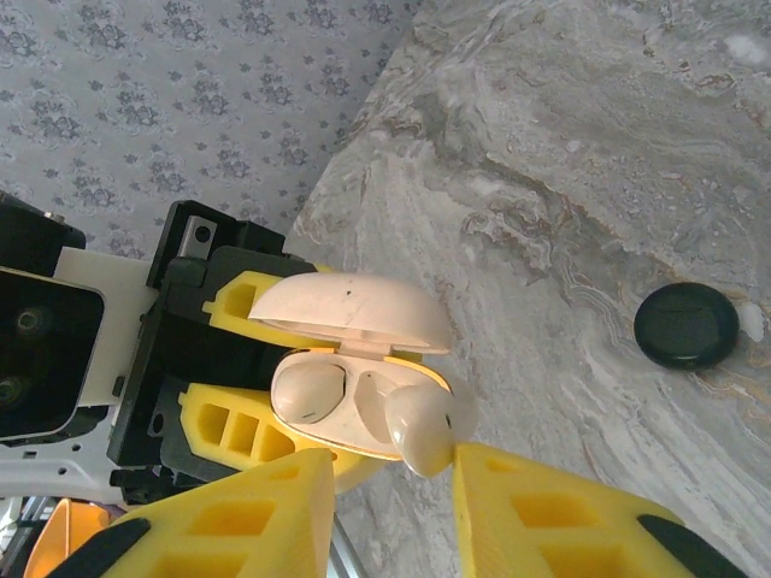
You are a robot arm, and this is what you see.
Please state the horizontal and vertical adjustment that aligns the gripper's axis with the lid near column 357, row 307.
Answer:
left by 7 millimeters, up by 27 millimeters
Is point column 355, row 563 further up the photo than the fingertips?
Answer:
no
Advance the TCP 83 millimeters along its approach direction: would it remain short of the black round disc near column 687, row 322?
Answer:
yes
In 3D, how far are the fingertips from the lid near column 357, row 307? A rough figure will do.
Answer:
around 33 millimeters
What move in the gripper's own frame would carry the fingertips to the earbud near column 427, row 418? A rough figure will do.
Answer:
right by 7 millimeters, up by 11 millimeters, forward by 2 millimeters
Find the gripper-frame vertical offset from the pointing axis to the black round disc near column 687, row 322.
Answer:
down by 51 millimeters
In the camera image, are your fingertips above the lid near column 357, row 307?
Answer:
no
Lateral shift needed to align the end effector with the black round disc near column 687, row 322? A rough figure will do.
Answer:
right by 156 millimeters
